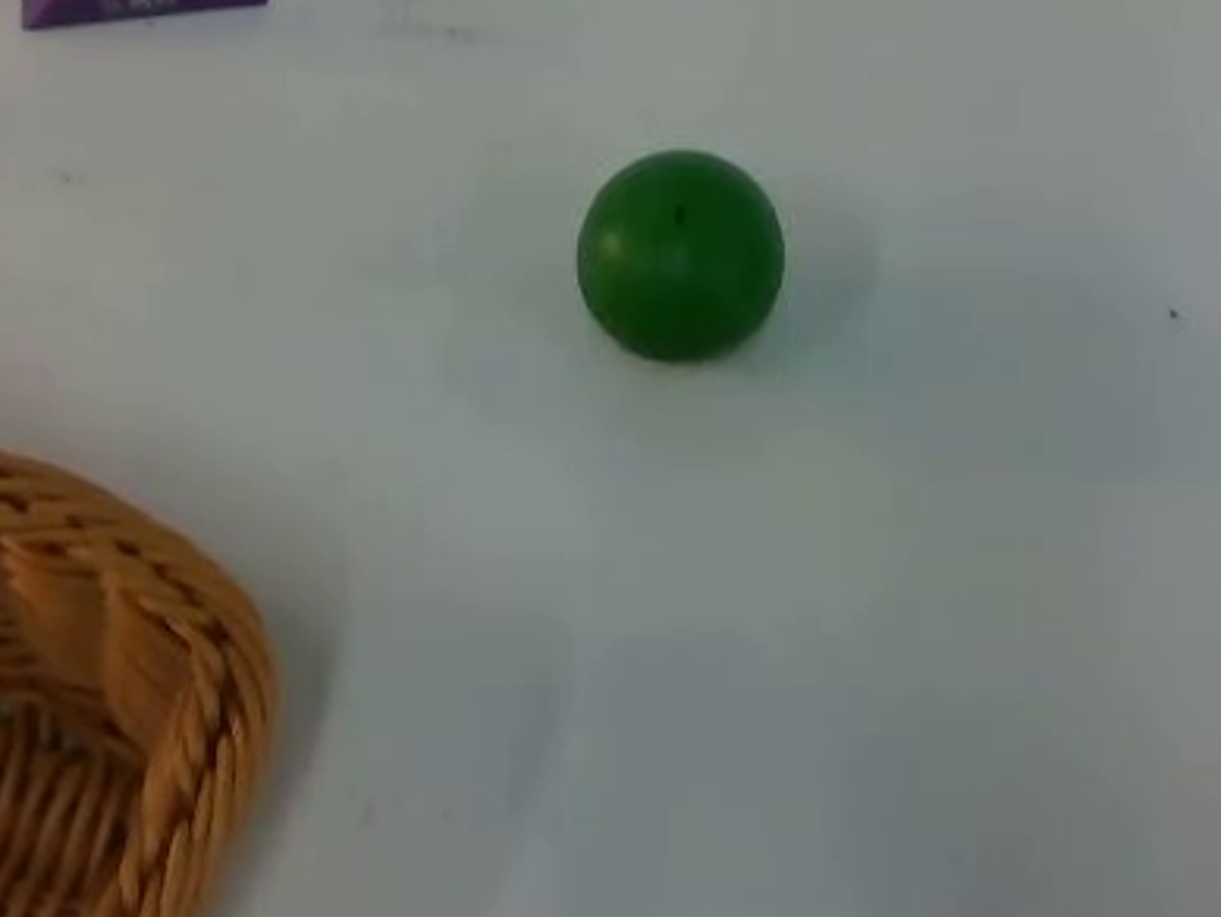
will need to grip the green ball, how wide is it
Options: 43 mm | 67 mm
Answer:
43 mm
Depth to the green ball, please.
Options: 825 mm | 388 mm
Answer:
388 mm
